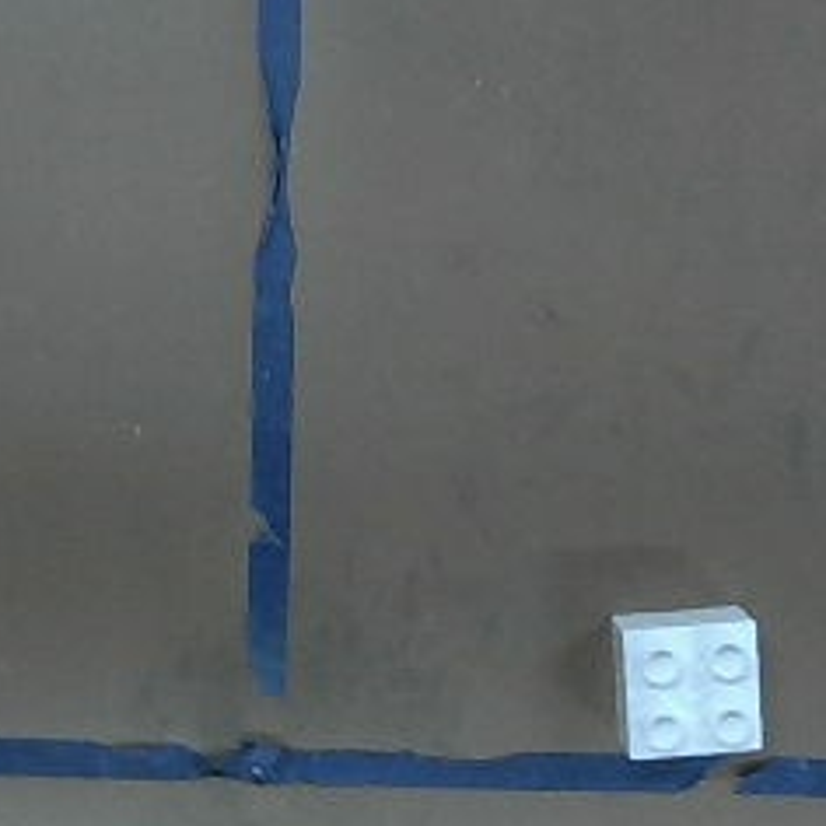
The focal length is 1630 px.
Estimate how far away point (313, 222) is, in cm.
38.6
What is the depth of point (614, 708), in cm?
40.6
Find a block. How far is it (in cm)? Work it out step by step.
Location: (691, 670)
Edges: (684, 609), (695, 752)
Apparent size = sqrt((695 - 684)**2 + (752 - 609)**2) = 143 px
Real size ~ 3.4 cm
Distance from the camera = focal length * real size / apparent size = 1630 * 3.4 / 143 = 38.8 cm
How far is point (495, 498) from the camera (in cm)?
39.7
